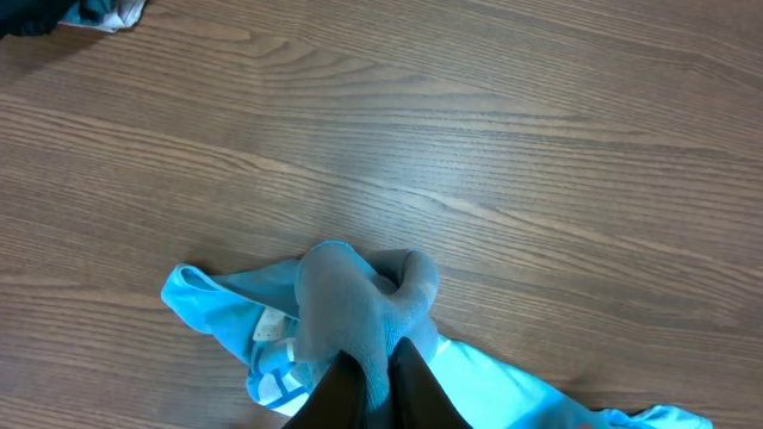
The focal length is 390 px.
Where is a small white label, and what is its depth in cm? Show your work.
Position in the image: (268, 331)
Edge pixels: (265, 340), (276, 310)
Size in the image = √((276 − 265)² + (340 − 310)²) = 32 px
Physical size ≈ 3.2 cm
Distance from the camera = focal length × physical size ÷ size in the image = 390 × 3.2 ÷ 32 = 39.0 cm
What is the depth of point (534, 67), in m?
0.418
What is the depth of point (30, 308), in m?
0.373
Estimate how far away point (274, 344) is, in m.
0.371
